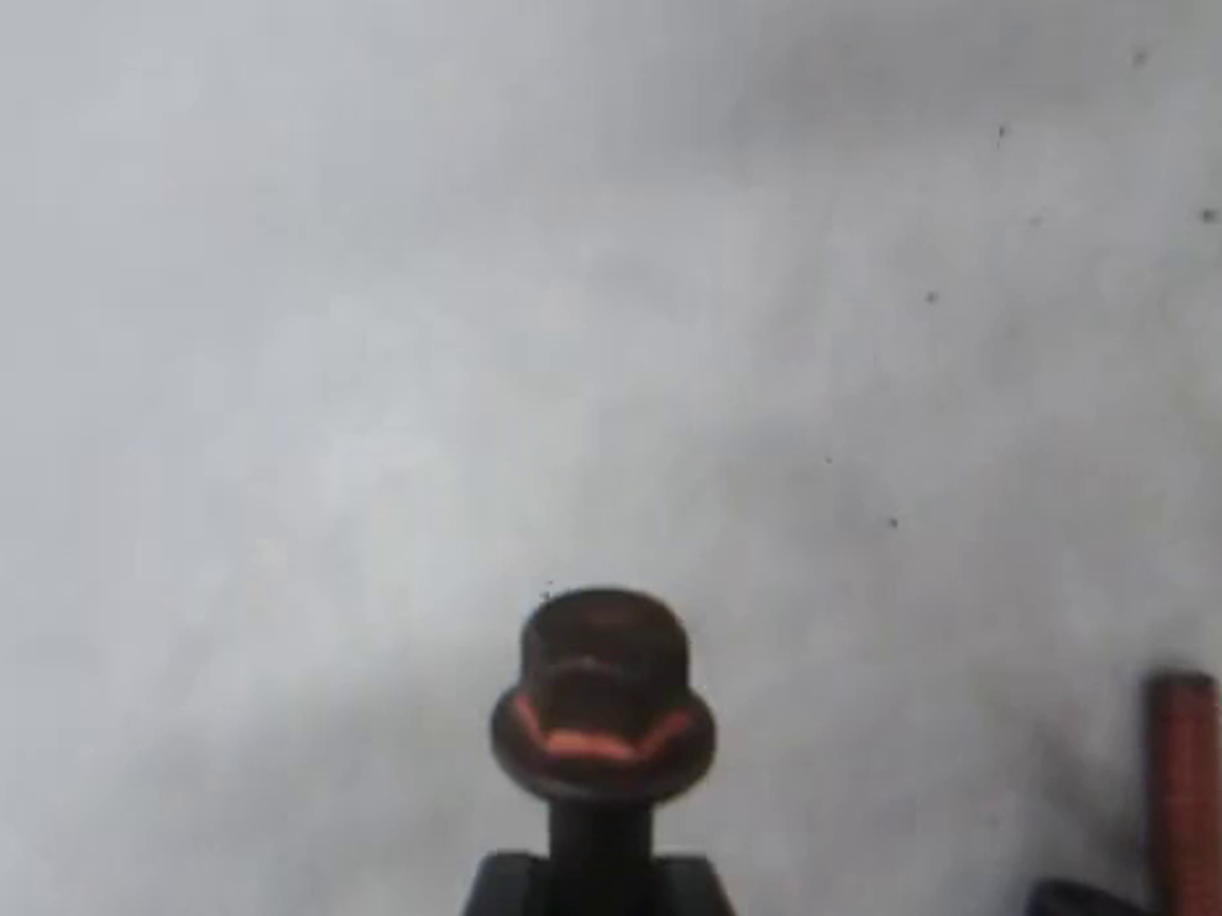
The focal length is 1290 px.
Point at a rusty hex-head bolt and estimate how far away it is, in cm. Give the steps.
Location: (600, 721)
Edge pixels: (603, 590), (603, 802)
Span in pixels = 802 - 590 = 212 px
True span ~ 1.7 cm
Depth = focal length * true span / span in pixels = 1290 * 1.7 / 212 = 10.3 cm
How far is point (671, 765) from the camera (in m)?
0.099
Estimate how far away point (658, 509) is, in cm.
19.8
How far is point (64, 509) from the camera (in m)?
0.199
